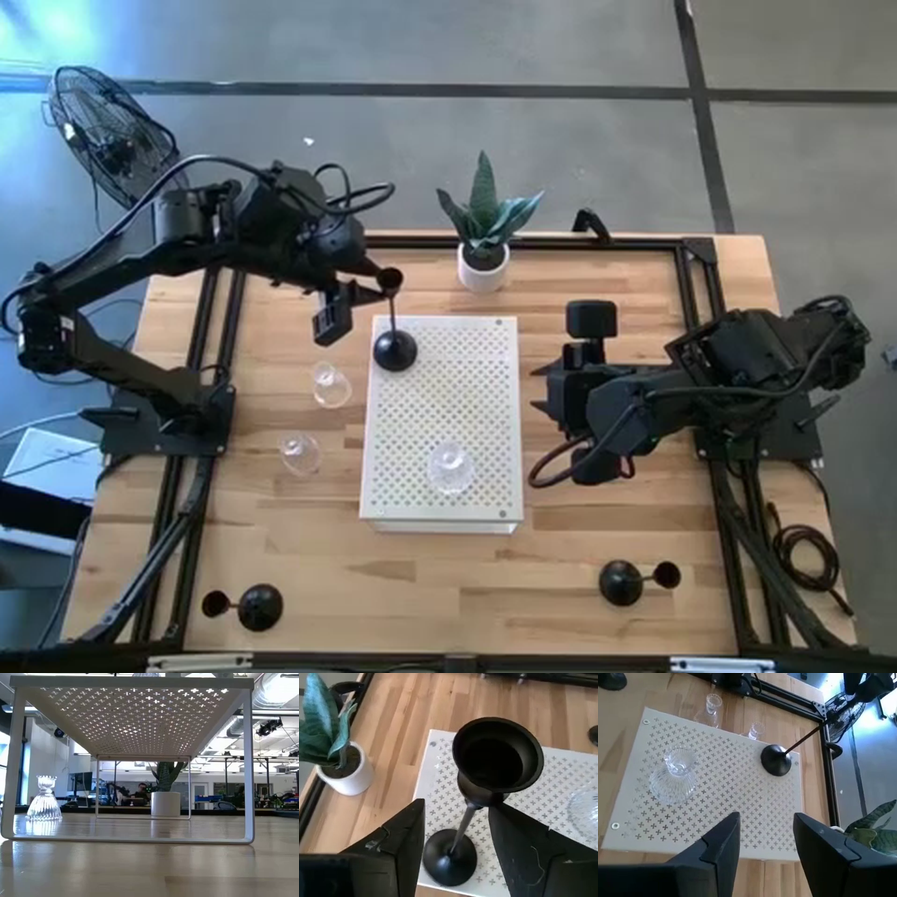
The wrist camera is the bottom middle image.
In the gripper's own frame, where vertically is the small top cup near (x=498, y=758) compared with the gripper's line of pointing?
That's 2.8 cm up, gripper frame.
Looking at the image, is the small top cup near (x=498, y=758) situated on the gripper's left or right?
It's right for the small top cup near (x=498, y=758).
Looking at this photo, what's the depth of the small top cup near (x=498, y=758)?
Depth: 10.0 cm.
